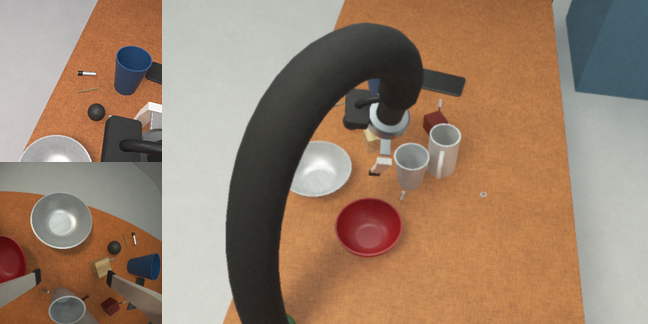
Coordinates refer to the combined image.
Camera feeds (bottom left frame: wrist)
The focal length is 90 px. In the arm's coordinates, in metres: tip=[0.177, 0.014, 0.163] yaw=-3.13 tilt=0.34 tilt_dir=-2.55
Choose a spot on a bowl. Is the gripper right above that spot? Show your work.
Bowl: at (61, 220)
Going straight down, the gripper lands at: (64, 269)
Error right in the picture ~ -0.014 m
Error up in the picture ~ 0.133 m
Picture right, in the arm's axes = (cos(yaw), sin(yaw)) = (cos(-3.13), sin(-3.13)) = (-1.000, -0.012)
Picture up, in the arm's axes = (-sin(yaw), cos(yaw)) = (0.012, -1.000)
Move = error right * picture right + error up * picture up = -0.014 * (-1.000, -0.012) + 0.133 * (0.012, -1.000) = (0.016, -0.133) m
Goal = tip + move = (0.177, 0.014) + (0.016, -0.133) = (0.193, -0.119) m
Length of the move = sqrt(0.016**2 + (-0.133)**2) = 0.134 m
Lined up (within 0.02 m)? 0.134 >= 0.02, so no
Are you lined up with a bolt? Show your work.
Bolt: at (45, 291)
Going straight down, the gripper lands at: (64, 269)
Error right in the picture ~ -0.049 m
Error up in the picture ~ -0.059 m
Picture right, in the arm's axes = (cos(yaw), sin(yaw)) = (cos(-3.13), sin(-3.13)) = (-1.000, -0.012)
Picture up, in the arm's axes = (-sin(yaw), cos(yaw)) = (0.012, -1.000)
Move = error right * picture right + error up * picture up = -0.049 * (-1.000, -0.012) + (-0.059) * (0.012, -1.000) = (0.048, 0.060) m
Goal = tip + move = (0.177, 0.014) + (0.048, 0.060) = (0.225, 0.074) m
Length of the move = sqrt(0.048**2 + 0.060**2) = 0.077 m
Lined up (within 0.02 m)? 0.077 >= 0.02, so no
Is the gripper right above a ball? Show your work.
Ball: at (114, 247)
Going straight down, the gripper lands at: (64, 269)
Error right in the picture ~ 0.135 m
Error up in the picture ~ 0.059 m
Picture right, in the arm's axes = (cos(yaw), sin(yaw)) = (cos(-3.13), sin(-3.13)) = (-1.000, -0.012)
Picture up, in the arm's axes = (-sin(yaw), cos(yaw)) = (0.012, -1.000)
Move = error right * picture right + error up * picture up = 0.135 * (-1.000, -0.012) + 0.059 * (0.012, -1.000) = (-0.134, -0.061) m
Goal = tip + move = (0.177, 0.014) + (-0.134, -0.061) = (0.043, -0.047) m
Length of the move = sqrt((-0.134)**2 + (-0.061)**2) = 0.147 m
Lined up (within 0.02 m)? 0.147 >= 0.02, so no
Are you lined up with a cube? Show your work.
Cube: at (99, 266)
Going straight down, the gripper lands at: (64, 269)
Error right in the picture ~ 0.081 m
Error up in the picture ~ 0.010 m
Picture right, in the arm's axes = (cos(yaw), sin(yaw)) = (cos(-3.13), sin(-3.13)) = (-1.000, -0.012)
Picture up, in the arm's axes = (-sin(yaw), cos(yaw)) = (0.012, -1.000)
Move = error right * picture right + error up * picture up = 0.081 * (-1.000, -0.012) + 0.010 * (0.012, -1.000) = (-0.081, -0.011) m
Goal = tip + move = (0.177, 0.014) + (-0.081, -0.011) = (0.096, 0.003) m
Length of the move = sqrt((-0.081)**2 + (-0.011)**2) = 0.082 m
Lined up (within 0.02 m)? 0.082 >= 0.02, so no
